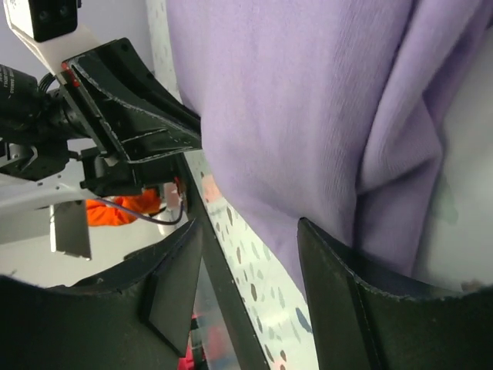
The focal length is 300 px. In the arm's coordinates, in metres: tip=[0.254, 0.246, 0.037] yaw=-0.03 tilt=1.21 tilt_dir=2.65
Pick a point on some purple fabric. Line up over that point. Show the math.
Purple fabric: pixel (320, 98)
Going straight down, the gripper lands at: (277, 220)
Gap right in the picture ≈ 0.040 m
Gap up in the picture ≈ 0.067 m
Picture right, in the arm's axes = (cos(yaw), sin(yaw)) = (cos(-0.03), sin(-0.03)) = (1.000, -0.030)
Picture up, in the arm's axes = (-sin(yaw), cos(yaw)) = (0.030, 1.000)
Move = gap right × picture right + gap up × picture up = 0.040 × (1.000, -0.030) + 0.067 × (0.030, 1.000) = (0.042, 0.066) m
Target = tip + move = (0.254, 0.246) + (0.042, 0.066) = (0.296, 0.312) m
Length of the move = √(0.042² + 0.066²) = 0.078 m
Lined up before moving (within 0.02 m)? 0.078 ≥ 0.02, so no
